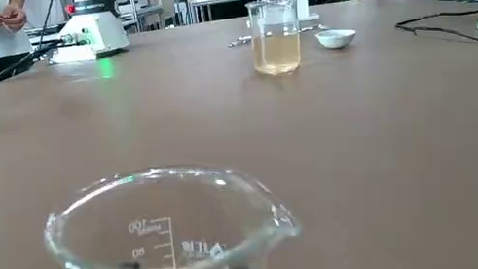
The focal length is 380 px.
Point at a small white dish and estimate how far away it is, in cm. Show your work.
Position in the image: (334, 38)
Opposite edges: (318, 38), (352, 38)
Apparent span = 352 − 318 = 34 px
Physical span ≈ 5.7 cm
Depth = focal length × physical span / apparent span = 380 × 5.7 / 34 = 63.7 cm
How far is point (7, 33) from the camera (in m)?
1.349
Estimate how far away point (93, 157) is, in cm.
34.5
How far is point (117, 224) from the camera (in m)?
0.133
